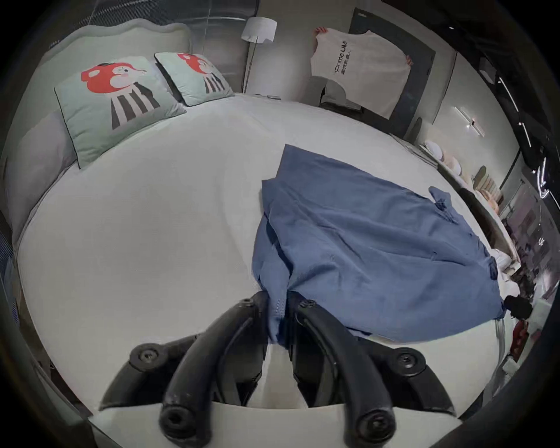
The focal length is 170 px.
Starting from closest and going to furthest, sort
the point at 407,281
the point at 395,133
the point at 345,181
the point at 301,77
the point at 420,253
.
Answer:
the point at 407,281
the point at 420,253
the point at 345,181
the point at 301,77
the point at 395,133

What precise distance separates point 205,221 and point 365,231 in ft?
0.62

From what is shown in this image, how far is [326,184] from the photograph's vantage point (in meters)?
0.24

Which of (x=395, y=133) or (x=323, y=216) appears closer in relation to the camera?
(x=323, y=216)

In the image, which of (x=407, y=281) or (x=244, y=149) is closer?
(x=407, y=281)

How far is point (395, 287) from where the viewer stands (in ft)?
0.49

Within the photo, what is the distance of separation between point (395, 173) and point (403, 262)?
32.9 centimetres

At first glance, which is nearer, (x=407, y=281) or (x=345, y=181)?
(x=407, y=281)

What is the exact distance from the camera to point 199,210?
0.570 feet

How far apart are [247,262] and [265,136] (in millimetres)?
314

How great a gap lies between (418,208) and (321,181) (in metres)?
0.22

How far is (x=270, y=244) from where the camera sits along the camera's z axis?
0.522ft

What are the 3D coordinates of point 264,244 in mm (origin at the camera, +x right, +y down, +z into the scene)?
(-16, 20, 159)

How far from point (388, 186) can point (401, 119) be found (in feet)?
9.71

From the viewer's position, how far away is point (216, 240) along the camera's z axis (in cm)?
15.3

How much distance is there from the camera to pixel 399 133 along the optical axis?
2.11 meters

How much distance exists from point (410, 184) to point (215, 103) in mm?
841

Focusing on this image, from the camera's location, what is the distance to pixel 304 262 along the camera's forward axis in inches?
5.74

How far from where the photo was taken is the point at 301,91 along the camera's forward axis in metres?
1.95

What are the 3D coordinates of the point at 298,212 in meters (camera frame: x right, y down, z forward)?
(0.021, -0.013, 0.189)

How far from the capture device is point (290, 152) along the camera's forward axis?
0.30 meters

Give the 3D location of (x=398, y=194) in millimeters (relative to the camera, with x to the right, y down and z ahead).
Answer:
(235, -57, 272)

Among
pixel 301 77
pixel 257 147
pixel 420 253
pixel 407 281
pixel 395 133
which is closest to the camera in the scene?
pixel 407 281
